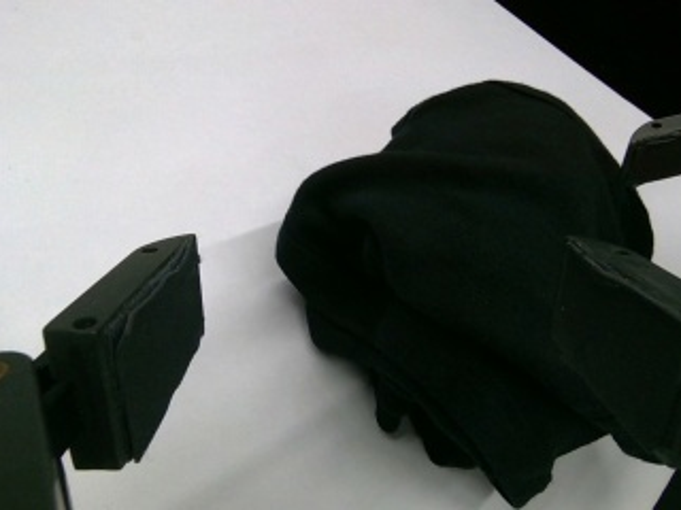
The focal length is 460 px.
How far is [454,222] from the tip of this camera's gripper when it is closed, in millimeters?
44

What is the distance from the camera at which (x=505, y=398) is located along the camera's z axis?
5.53 inches

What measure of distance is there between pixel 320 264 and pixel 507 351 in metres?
0.071

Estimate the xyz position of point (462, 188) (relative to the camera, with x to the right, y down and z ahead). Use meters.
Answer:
(0.040, -0.022, 0.150)

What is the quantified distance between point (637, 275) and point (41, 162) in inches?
8.92

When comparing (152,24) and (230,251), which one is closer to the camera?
(230,251)

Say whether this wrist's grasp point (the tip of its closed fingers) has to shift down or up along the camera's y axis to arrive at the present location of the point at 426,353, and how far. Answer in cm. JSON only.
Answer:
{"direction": "down", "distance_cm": 3.0}

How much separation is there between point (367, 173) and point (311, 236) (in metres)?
0.031

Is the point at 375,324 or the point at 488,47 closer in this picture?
the point at 375,324

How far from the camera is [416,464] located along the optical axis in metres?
0.172

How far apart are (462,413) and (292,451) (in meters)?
0.061

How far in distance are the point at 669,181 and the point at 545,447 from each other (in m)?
0.343

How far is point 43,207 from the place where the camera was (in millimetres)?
191

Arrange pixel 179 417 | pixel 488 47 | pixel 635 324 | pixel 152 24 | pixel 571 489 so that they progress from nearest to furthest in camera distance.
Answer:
1. pixel 635 324
2. pixel 179 417
3. pixel 571 489
4. pixel 152 24
5. pixel 488 47

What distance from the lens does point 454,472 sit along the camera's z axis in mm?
174

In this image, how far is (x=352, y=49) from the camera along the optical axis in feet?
1.158

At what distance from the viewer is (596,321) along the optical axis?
0.079 m

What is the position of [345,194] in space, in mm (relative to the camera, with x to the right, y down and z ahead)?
(2, -21, 161)

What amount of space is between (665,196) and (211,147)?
0.349 metres

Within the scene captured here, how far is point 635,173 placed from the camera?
0.161 m

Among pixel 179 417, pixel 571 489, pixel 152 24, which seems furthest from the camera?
pixel 152 24

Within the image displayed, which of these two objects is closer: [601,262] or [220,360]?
[601,262]

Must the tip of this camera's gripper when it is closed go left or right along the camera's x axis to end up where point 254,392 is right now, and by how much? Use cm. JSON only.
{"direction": "left", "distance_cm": 4.3}

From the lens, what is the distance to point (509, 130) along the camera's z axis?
0.159 m

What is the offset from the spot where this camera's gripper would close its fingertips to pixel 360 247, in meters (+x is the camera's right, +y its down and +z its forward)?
(-0.004, -0.005, 0.049)

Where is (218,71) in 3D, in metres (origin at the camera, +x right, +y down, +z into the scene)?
(-0.075, -0.114, 0.285)

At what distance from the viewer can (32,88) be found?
230 mm
